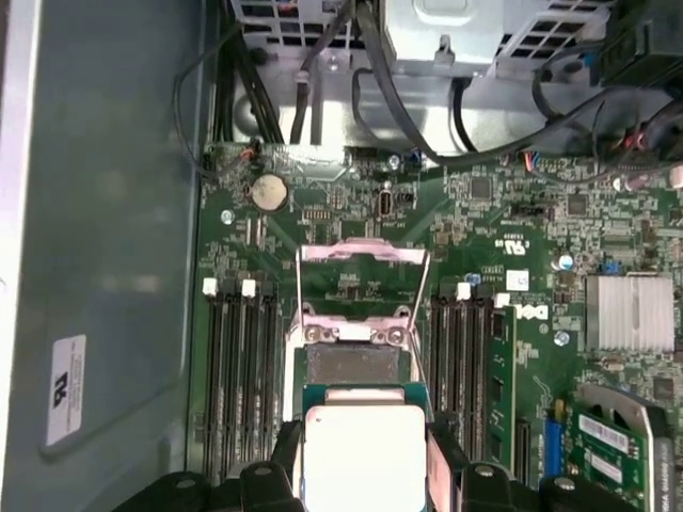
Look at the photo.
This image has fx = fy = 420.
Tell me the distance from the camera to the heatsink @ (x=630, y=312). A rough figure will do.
24 cm

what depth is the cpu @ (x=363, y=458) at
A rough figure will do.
15 cm

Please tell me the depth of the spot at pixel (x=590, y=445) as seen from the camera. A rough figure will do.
20 cm

